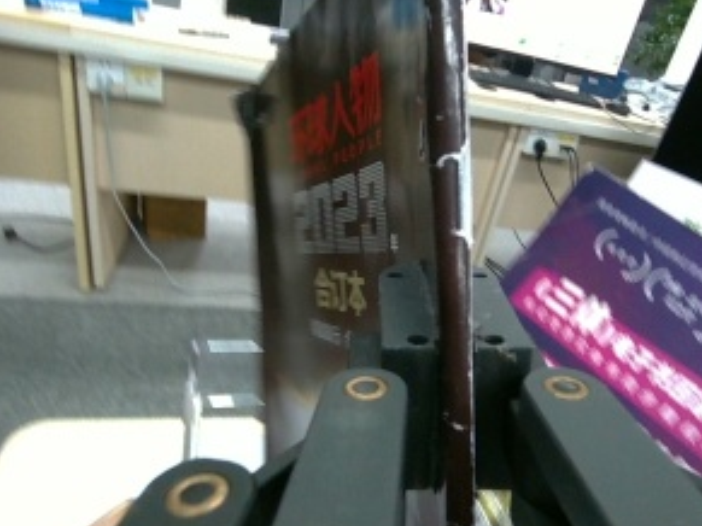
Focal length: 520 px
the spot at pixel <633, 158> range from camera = 1.58 meters
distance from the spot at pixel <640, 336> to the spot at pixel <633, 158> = 1.62 meters
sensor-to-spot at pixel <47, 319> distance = 1.45 meters
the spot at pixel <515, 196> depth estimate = 1.63 meters
